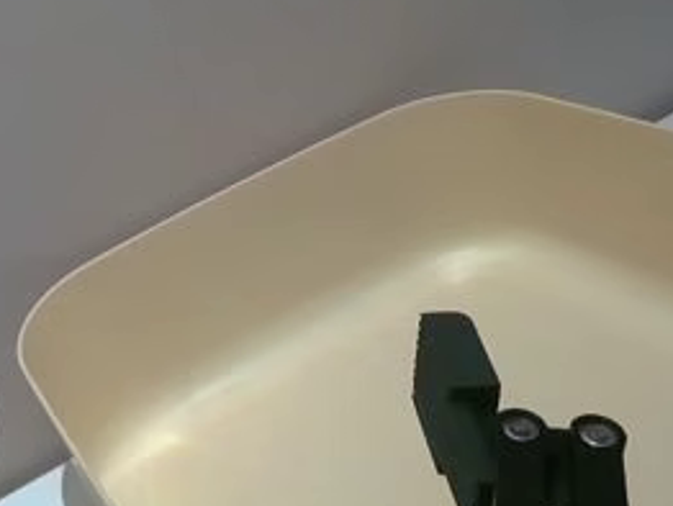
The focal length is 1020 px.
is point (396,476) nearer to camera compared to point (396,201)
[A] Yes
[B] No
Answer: A
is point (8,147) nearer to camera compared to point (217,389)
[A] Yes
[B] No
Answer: A
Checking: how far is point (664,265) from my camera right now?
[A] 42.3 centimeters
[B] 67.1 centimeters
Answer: A
